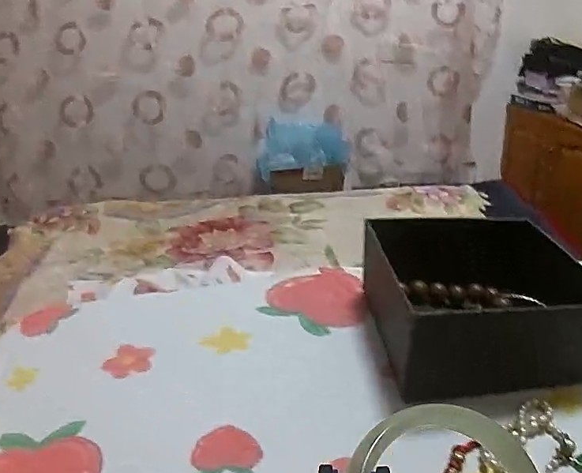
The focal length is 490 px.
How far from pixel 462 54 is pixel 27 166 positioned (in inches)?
78.41

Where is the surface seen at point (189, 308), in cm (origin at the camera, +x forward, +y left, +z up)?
(35.0, 7.5, -5.0)

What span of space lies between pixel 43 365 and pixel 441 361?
25.8 cm

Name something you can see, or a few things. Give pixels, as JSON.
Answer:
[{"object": "pale green jade bangle", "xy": [419, 411]}]

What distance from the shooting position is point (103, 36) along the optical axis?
6.052 ft

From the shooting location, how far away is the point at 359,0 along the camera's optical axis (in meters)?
1.939

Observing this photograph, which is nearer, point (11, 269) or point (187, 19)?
point (11, 269)

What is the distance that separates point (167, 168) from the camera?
6.901 ft

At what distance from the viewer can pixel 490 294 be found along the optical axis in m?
0.306

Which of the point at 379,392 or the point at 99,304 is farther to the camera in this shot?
the point at 99,304

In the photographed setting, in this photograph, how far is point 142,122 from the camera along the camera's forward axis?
2012 mm

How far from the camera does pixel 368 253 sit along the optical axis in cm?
32.3

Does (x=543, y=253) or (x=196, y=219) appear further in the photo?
(x=196, y=219)

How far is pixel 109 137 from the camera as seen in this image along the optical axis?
79.08 inches

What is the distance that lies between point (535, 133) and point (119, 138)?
5.970 ft

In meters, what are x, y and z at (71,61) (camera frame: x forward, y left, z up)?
(1.857, 0.942, 0.798)

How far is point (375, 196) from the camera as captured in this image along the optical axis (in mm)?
1422

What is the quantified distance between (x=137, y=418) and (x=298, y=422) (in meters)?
0.090
